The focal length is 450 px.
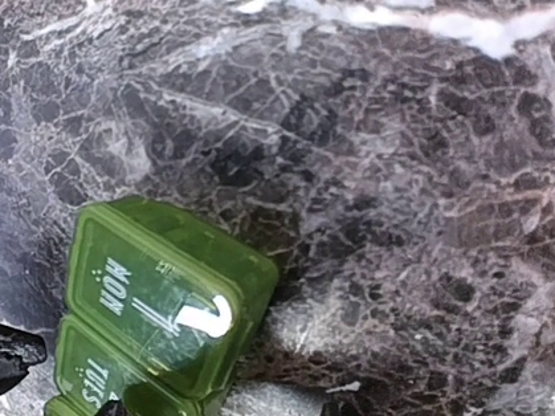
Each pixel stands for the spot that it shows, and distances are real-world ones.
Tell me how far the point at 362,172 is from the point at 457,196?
0.019 meters

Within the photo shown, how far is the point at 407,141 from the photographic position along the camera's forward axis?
8.3 centimetres

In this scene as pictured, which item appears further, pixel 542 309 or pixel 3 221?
pixel 3 221

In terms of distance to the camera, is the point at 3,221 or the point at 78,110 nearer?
the point at 78,110

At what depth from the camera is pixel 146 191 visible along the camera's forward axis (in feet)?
0.357

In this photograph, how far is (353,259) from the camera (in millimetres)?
91

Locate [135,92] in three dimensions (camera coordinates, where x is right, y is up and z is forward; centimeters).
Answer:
(-3.4, 2.8, 10.5)

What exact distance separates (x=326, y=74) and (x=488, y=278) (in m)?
0.050

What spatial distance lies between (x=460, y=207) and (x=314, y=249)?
1.22 inches

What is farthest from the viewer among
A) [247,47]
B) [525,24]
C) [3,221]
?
[3,221]

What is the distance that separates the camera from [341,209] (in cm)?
9.0

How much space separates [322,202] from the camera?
9.1 cm

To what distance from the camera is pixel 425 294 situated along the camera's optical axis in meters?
0.086

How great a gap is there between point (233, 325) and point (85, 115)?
2.88 inches

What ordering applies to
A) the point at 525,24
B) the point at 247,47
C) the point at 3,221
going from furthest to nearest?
the point at 3,221
the point at 247,47
the point at 525,24

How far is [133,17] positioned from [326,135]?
57 millimetres

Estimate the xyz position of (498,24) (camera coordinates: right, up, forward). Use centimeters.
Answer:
(4.1, 3.2, 7.1)

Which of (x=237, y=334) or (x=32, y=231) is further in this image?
(x=32, y=231)

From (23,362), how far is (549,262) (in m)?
0.146

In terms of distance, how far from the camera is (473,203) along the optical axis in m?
0.080

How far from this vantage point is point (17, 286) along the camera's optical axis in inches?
5.54

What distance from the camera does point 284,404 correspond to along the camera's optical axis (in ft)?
0.341

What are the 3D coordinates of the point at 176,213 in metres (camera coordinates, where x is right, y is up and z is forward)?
(-0.022, -0.001, 0.097)
